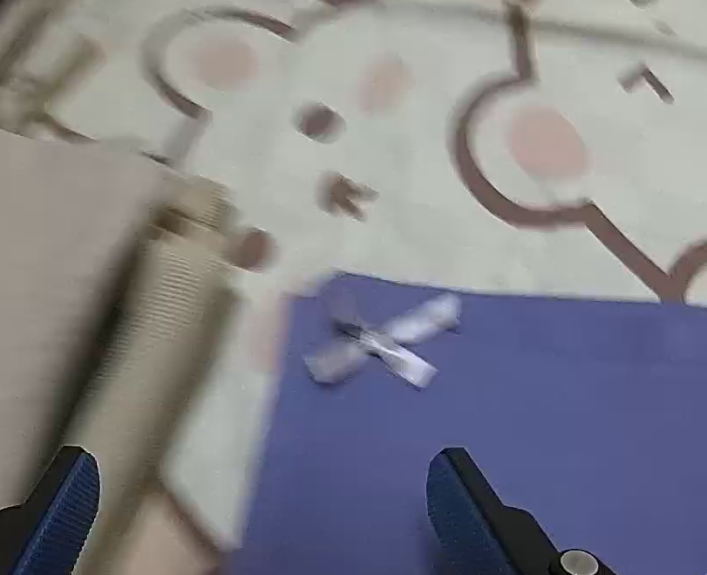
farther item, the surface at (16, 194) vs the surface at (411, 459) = surface at (16, 194)
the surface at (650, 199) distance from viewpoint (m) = 0.21
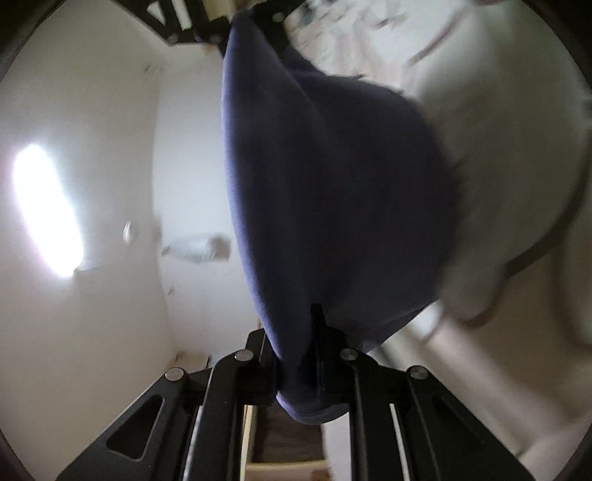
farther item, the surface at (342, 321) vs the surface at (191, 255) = surface at (191, 255)
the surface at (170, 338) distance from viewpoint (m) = 1.30
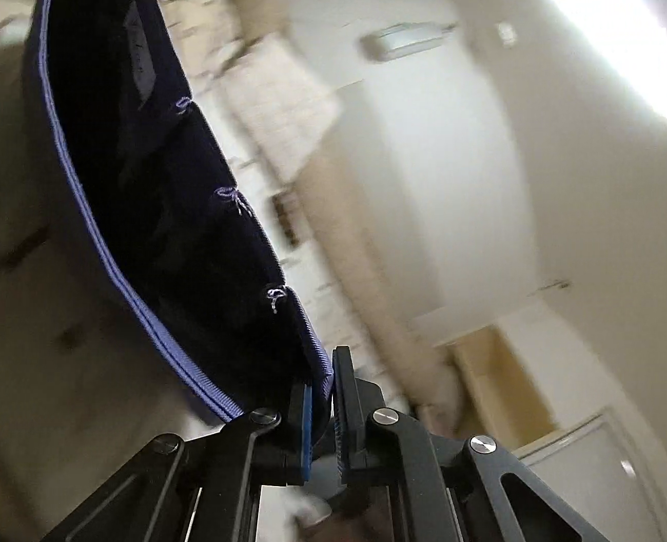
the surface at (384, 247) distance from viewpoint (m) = 1.37
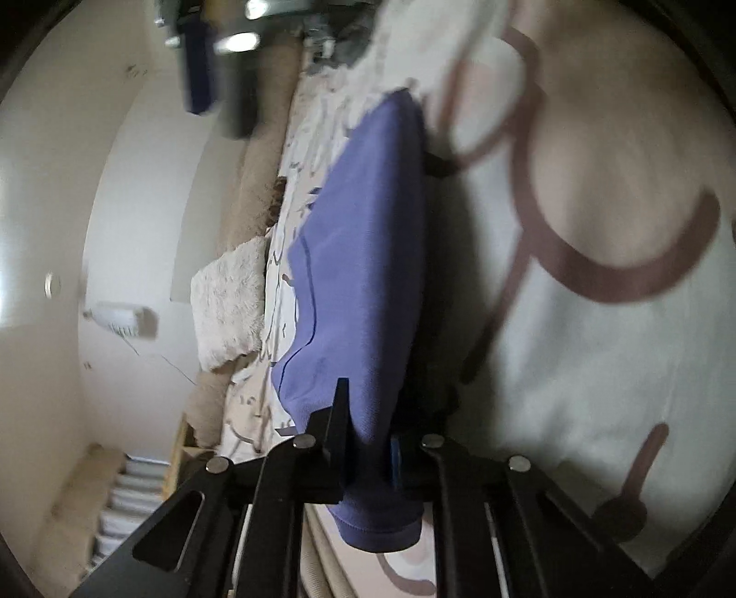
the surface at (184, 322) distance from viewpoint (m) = 1.14
